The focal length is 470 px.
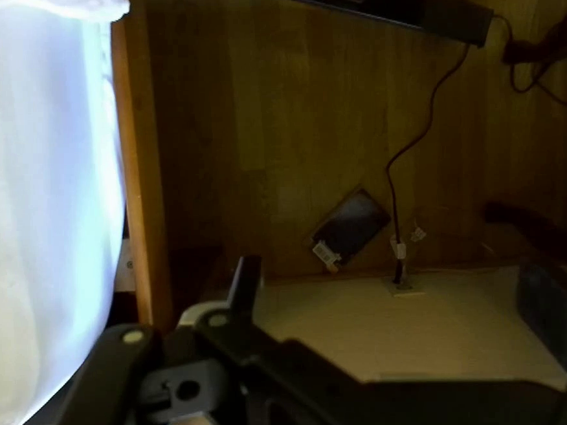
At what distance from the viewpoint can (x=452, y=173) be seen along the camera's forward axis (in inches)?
43.64

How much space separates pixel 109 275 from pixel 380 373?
1.433ft

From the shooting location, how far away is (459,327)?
0.853 meters

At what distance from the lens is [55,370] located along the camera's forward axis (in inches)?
16.19

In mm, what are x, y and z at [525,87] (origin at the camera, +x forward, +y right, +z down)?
(1059, 553, -287)

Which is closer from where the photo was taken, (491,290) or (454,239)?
(491,290)

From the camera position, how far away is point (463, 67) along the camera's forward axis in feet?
3.470

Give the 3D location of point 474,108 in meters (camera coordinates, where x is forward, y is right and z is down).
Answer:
(1.075, 0.441, -0.240)

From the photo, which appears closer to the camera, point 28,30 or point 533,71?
point 28,30

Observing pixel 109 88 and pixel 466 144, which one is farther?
pixel 466 144

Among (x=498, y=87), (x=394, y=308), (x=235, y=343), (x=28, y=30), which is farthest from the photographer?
(x=498, y=87)

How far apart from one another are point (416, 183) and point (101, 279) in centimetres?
80.2

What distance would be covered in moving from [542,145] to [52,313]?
3.536 feet

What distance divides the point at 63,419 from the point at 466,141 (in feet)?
3.701

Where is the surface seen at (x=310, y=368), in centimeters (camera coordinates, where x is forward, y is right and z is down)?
(9.0, 0.5, 3.0)

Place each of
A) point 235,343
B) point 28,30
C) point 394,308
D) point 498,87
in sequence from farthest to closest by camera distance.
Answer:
point 498,87 → point 394,308 → point 28,30 → point 235,343

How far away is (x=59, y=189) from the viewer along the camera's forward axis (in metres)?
0.421

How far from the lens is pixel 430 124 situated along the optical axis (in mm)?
1088

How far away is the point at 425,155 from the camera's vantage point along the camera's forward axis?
110.3 cm

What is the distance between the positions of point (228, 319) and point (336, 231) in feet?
3.392

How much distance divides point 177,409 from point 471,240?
3.723ft

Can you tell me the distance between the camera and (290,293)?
3.592 feet

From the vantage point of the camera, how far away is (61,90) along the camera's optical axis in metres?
0.424
